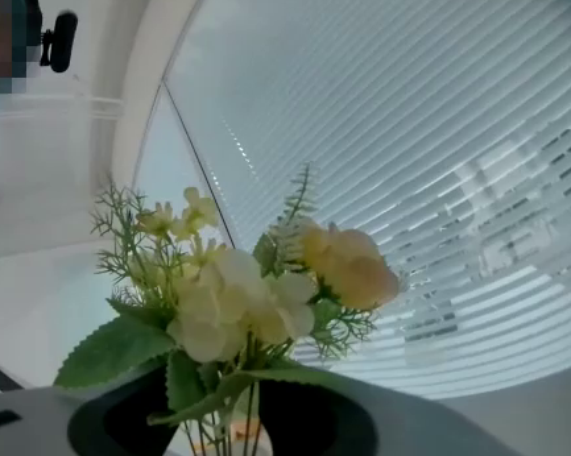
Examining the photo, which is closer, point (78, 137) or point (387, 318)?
point (387, 318)

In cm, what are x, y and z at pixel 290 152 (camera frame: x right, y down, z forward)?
(1.6, -18.0, 47.9)

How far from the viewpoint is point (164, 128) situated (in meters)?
0.885

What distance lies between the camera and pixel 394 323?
35.1cm

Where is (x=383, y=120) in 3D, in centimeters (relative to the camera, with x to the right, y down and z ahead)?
(18.2, -19.5, 35.1)

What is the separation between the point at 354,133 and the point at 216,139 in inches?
17.98

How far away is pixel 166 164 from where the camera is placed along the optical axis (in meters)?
0.888

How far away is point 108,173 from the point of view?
201.9 centimetres

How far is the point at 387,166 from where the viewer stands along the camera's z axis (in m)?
0.357

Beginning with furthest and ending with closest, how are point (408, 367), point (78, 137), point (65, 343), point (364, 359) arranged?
point (78, 137), point (65, 343), point (364, 359), point (408, 367)

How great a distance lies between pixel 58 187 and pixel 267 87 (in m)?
2.951

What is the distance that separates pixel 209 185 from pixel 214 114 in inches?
10.07

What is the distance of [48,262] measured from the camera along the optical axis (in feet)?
4.082

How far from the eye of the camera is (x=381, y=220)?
369 mm

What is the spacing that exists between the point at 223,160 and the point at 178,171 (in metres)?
0.326

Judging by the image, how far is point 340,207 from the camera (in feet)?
1.362

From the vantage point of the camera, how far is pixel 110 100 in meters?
1.424

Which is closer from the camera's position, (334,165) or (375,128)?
(375,128)

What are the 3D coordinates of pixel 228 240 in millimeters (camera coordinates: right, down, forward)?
(-175, 37, 606)

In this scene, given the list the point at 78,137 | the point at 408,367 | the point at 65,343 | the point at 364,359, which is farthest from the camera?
the point at 78,137

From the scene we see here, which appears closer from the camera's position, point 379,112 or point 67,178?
point 379,112

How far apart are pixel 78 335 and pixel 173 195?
199.5cm

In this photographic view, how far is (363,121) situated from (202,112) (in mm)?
596
